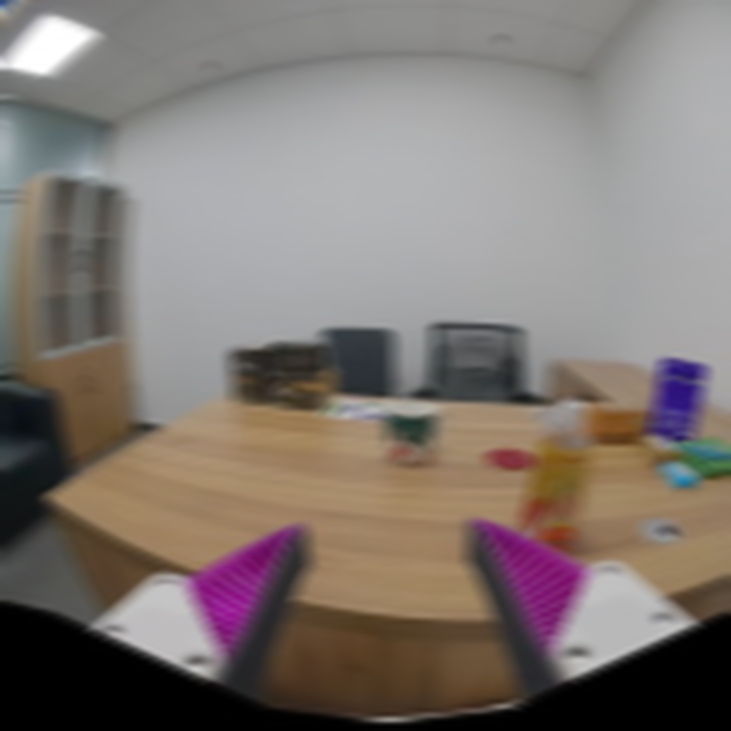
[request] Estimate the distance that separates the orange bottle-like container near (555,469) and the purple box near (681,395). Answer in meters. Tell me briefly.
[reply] Best guess: 0.55 m.
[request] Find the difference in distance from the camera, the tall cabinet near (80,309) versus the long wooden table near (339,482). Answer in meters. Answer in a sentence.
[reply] It's 1.26 m deeper.
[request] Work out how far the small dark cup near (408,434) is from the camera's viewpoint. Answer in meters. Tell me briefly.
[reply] About 0.63 m.
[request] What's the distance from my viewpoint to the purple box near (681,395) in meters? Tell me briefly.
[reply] Somewhere near 0.63 m.
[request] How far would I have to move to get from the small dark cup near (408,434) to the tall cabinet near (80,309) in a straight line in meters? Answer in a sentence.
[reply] The distance is about 2.30 m.
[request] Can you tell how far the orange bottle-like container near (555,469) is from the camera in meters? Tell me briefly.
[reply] 0.38 m or so.
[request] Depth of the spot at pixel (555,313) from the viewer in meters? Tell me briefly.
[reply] 1.93 m from the camera.
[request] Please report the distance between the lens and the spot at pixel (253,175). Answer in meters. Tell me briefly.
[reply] Somewhere near 2.05 m.
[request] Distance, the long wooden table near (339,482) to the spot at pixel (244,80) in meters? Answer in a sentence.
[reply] I get 2.67 m.
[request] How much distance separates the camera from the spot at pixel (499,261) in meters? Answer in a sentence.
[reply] The spot at pixel (499,261) sits about 1.93 m away.
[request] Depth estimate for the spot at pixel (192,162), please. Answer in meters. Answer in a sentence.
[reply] It's about 2.09 m away.
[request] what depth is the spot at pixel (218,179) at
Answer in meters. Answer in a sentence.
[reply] It's 2.09 m away.
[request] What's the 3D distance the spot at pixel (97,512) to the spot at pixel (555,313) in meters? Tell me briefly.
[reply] Around 2.17 m, point to point.
